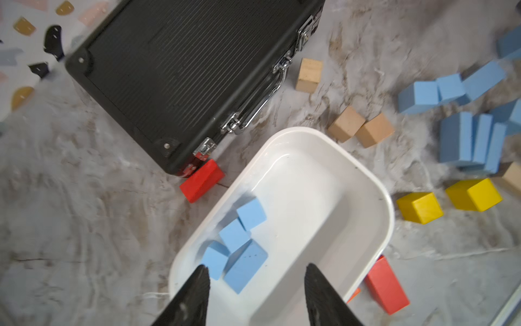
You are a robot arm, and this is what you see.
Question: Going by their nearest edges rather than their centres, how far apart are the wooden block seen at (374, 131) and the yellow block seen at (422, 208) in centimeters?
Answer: 7.4 cm

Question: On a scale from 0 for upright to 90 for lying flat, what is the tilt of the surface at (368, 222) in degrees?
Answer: 6 deg

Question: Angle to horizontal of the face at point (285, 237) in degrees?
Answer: 1 deg

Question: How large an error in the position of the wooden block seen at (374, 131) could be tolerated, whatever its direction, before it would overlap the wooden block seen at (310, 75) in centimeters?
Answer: 7.9 cm

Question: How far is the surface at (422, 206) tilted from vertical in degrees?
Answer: 88 deg

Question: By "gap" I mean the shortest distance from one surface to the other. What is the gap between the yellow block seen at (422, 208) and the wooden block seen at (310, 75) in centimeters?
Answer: 18.0 cm

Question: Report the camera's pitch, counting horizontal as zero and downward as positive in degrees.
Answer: 82 deg

